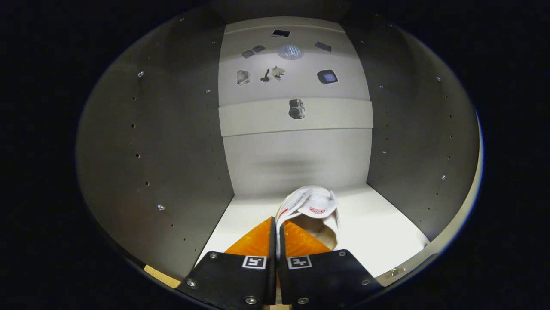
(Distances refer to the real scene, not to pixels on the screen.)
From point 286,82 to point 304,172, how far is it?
225 millimetres

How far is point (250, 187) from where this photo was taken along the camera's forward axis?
317 millimetres

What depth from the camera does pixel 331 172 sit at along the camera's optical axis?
0.302 m

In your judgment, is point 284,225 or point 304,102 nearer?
point 284,225

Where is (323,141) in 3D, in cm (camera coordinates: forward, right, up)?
(28.0, 9.3, 4.6)

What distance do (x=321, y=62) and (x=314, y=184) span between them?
1.063ft

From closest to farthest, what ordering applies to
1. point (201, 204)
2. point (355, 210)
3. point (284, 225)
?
1. point (284, 225)
2. point (201, 204)
3. point (355, 210)

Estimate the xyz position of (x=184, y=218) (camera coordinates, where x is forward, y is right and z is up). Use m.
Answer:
(0.135, -0.120, -0.084)

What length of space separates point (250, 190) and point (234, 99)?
239 millimetres

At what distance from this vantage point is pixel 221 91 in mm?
254

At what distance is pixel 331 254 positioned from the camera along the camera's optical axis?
63 mm

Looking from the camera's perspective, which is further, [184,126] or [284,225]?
[184,126]

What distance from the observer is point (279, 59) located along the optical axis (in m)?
0.233

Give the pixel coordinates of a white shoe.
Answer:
[311,206]

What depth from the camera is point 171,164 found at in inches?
5.14

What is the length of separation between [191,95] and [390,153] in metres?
0.369

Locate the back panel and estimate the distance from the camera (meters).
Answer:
(296, 159), 0.293 meters

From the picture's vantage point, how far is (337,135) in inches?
10.83

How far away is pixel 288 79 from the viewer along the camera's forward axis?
24.7 cm
